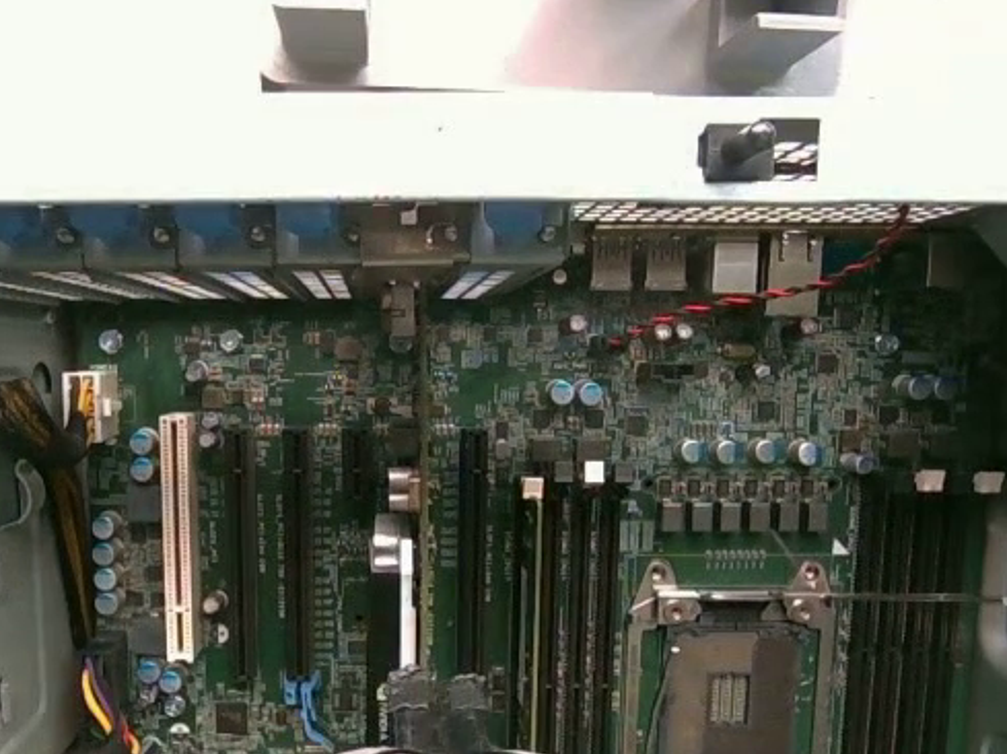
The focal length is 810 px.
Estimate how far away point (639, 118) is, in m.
0.129
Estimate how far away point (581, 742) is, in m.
0.296
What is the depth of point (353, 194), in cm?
13.0
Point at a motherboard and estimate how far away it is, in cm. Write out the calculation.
Pixel: (579, 491)
Edges: (93, 525), (978, 544)
Apparent size = √((978 − 93)² + (544 − 525)²) = 885 px
Physical size ≈ 31.7 cm
Distance from the camera = focal length × physical size ÷ apparent size = 810 × 31.7 ÷ 885 = 29.0 cm
